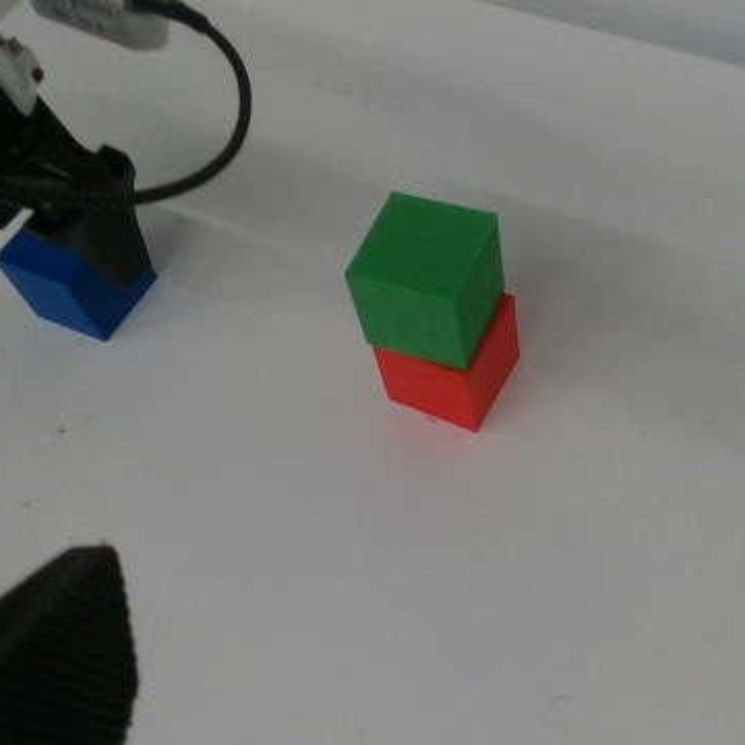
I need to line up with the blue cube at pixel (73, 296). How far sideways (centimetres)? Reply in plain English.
Roughly 18.0 cm left for the blue cube at pixel (73, 296).
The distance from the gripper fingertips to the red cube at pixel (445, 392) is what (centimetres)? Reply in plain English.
30.8 cm, roughly.
